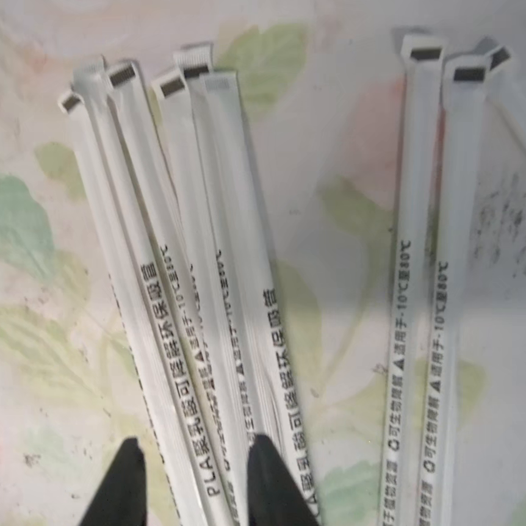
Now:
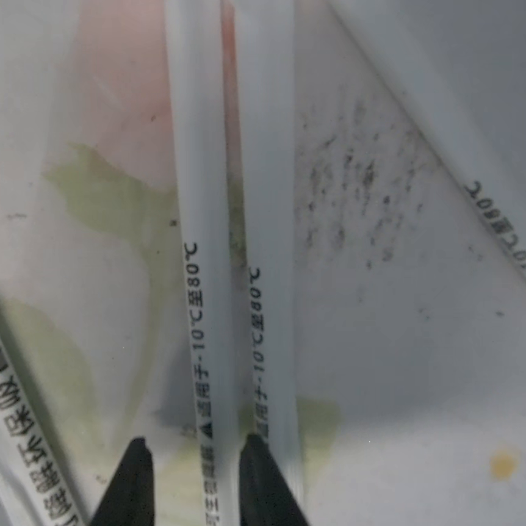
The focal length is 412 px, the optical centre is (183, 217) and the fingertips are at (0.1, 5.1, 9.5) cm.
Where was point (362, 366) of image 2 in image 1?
[505, 342]
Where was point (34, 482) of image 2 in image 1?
[281, 380]
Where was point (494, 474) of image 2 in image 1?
out of view
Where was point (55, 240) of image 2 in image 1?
[315, 230]
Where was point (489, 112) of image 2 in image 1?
out of view
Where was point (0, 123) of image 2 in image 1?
[296, 158]
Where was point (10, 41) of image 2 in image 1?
[311, 114]
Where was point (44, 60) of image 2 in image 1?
[328, 127]
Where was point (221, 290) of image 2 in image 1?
[418, 274]
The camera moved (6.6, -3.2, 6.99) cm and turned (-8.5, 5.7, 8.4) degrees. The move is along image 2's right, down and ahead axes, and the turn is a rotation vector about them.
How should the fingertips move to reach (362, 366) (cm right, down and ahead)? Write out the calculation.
Same point in image 1: (505, 342)
Lens distortion: small
Corrected for the turn = (505, 342) rotated by (8.5, -5.7, -8.4) degrees = (446, 231)
Parallax in y = 231 - 366 = -135 px
Pixels from centre = 231 - 217 = 14 px
Depth = (focal length * move down - pixels from centre * move ahead) / parallax = (412 * (-3.2) - 14 * 6.99) / (-135) = (-1318.4 - 97.86) / (-135) = -1416.26 / (-135) = 10.5 cm
Right of the camera ~ 4.5 cm
Down from the camera ~ 3.5 cm
From the fingertips = (right, down, depth) - fingertips = (4.5, 3.5, 10.5) - (0.1, 5.1, 9.5) = (4.4, -1.6, 1.0) cm
Would the fingertips close on that exact spot? no
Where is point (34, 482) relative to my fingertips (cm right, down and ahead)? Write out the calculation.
Same point in image 1: (281, 380)
Lens distortion: small
Corrected for the turn = (281, 380) rotated by (8.5, -5.7, -8.4) degrees = (252, 299)
Parallax in x = 252 - 34 = 218 px
Pixels from centre = 252 - 183 = 69 px
Depth = (focal length * move right - pixels from centre * move ahead) / parallax = (412 * 6.6 - 69 * 6.99) / 218 = (2719.2 - 482.31) / 218 = 2236.89 / 218 = 10.3 cm
Right of the camera ~ -3.7 cm
Down from the camera ~ 6.2 cm
From the fingertips = (right, down, depth) - fingertips = (-3.7, 6.2, 10.3) - (0.1, 5.1, 9.5) = (-3.8, 1.1, 0.8) cm
Would the fingertips close on that exact spot? maybe
